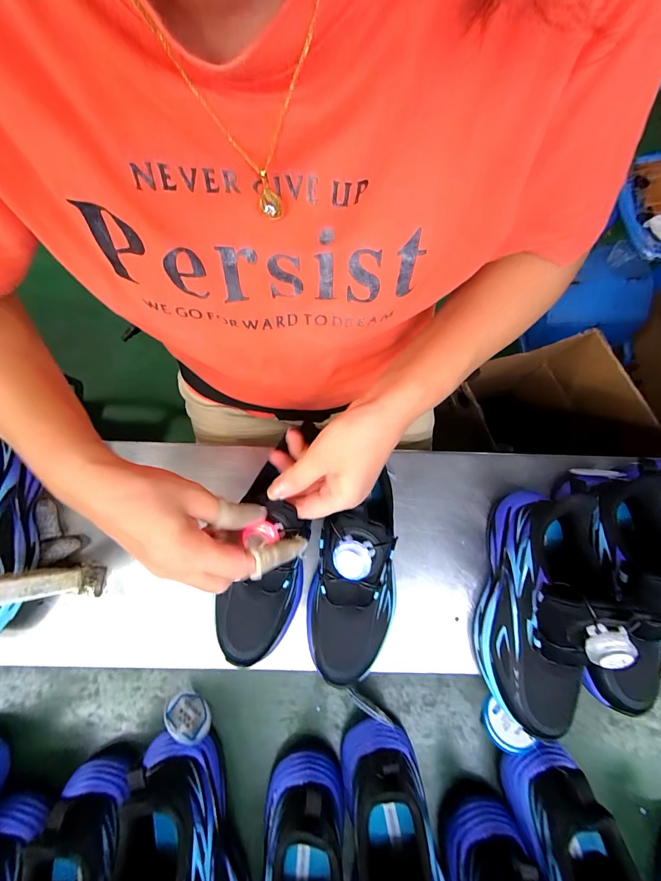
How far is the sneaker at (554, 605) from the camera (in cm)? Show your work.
Edge pixels: (503, 498), (564, 735)
Real size across the line of sight ≈ 23.1 cm
Apparent size = sqrt((564 - 503)^2 + (735 - 498)^2) = 245 px
Focal length ≈ 340 px
Depth = focal length * real size / apparent size = 340 * 23.1 / 245 = 32.1 cm
